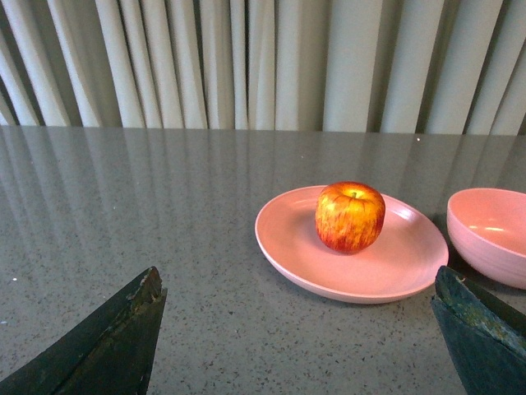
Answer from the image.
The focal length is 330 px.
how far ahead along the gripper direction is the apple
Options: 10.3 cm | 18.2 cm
18.2 cm
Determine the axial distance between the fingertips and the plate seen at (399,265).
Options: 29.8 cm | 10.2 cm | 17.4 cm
17.4 cm
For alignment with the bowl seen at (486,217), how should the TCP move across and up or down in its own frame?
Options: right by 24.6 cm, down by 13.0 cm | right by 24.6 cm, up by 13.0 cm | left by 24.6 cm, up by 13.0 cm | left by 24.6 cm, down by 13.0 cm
right by 24.6 cm, down by 13.0 cm
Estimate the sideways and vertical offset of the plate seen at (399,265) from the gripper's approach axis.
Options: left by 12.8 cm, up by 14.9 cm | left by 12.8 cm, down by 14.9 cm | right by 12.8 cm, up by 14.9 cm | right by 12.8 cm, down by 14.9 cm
right by 12.8 cm, down by 14.9 cm
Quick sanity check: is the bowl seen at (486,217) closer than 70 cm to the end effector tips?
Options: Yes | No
Yes
